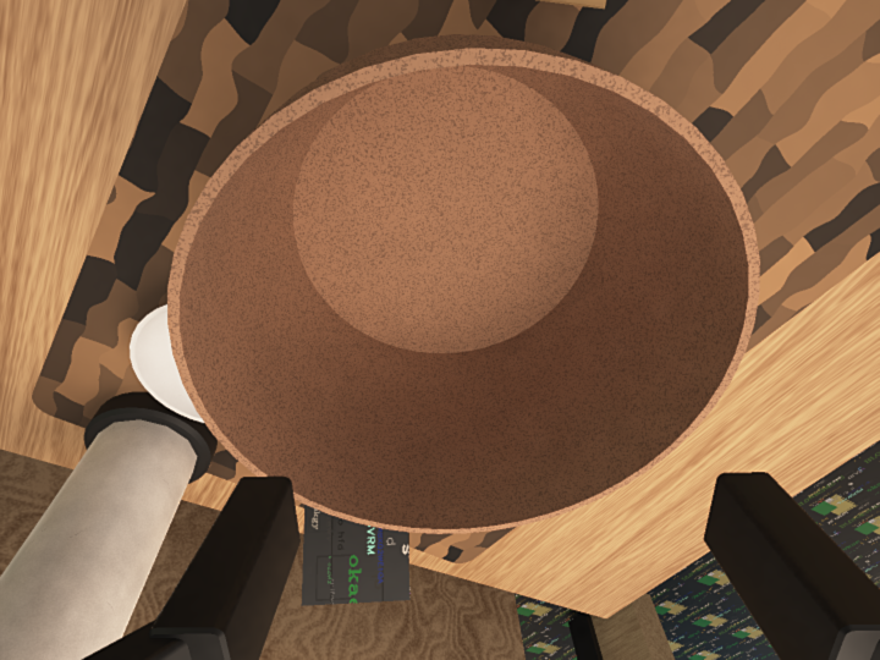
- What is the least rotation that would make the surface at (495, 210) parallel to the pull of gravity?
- 90°
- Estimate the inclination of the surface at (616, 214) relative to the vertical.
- 18°
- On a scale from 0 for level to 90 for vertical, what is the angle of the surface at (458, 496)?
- 89°
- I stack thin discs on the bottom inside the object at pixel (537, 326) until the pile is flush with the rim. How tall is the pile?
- 12.9 centimeters
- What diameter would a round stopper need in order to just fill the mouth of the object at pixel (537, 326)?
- 22.0 centimeters
